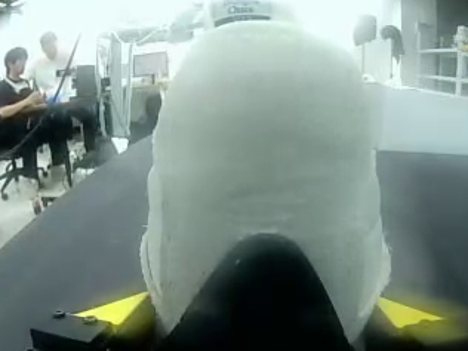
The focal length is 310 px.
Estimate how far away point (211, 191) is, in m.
0.075
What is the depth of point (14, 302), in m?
0.127
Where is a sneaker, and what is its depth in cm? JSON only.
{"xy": [264, 156], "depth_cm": 7.3}
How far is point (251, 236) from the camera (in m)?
0.075
